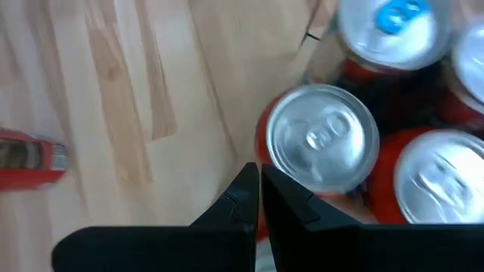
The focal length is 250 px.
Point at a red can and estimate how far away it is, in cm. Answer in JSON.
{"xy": [32, 156], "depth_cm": 24.7}
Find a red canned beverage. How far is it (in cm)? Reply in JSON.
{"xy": [386, 38], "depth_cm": 11.8}
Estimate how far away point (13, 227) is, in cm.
29.4
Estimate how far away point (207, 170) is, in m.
0.290
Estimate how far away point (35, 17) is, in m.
0.333
